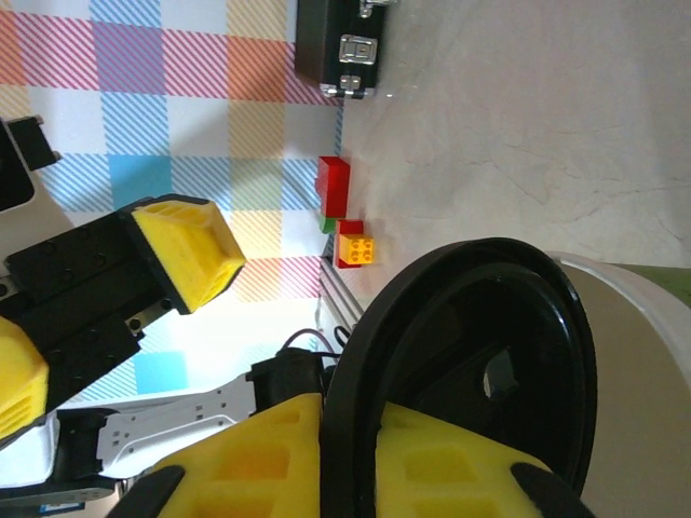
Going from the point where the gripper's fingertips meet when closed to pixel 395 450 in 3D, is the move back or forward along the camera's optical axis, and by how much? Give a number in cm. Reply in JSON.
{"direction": "back", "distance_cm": 2.5}

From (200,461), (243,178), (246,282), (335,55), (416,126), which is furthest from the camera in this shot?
(246,282)

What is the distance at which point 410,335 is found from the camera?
0.086m

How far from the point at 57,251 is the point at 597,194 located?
10.59 inches

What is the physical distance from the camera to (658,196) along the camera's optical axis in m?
0.191

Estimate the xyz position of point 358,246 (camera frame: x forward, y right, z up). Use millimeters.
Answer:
(526, 23, 17)

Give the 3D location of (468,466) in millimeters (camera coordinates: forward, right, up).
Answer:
(66, 20, -32)

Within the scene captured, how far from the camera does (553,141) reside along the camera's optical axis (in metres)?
0.248

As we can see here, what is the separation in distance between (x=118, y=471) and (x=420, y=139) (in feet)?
1.522

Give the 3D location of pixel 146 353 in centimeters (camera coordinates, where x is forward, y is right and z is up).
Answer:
(74.4, -34.2, -16.4)

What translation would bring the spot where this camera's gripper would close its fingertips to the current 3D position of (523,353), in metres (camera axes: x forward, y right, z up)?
(0.042, 0.057, 0.005)

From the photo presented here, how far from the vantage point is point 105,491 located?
455mm

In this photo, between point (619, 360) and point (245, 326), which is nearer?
point (619, 360)

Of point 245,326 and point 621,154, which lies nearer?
point 621,154

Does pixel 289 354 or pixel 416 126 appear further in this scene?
pixel 289 354

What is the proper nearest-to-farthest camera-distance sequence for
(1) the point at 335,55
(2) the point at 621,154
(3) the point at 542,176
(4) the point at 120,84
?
(2) the point at 621,154, (3) the point at 542,176, (1) the point at 335,55, (4) the point at 120,84

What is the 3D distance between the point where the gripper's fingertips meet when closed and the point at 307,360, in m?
0.382

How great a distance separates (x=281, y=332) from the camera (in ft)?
2.681

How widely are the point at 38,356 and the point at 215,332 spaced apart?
65.8 centimetres

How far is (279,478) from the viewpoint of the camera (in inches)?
2.43

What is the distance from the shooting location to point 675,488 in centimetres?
18.6

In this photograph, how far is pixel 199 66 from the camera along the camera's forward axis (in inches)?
24.08

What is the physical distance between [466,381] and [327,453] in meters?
0.068

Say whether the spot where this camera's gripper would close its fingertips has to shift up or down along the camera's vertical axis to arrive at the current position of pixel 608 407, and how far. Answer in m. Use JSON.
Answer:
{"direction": "down", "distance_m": 0.040}

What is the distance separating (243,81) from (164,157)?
0.165 meters

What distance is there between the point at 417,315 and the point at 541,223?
206mm

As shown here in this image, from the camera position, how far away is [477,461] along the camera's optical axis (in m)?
0.065
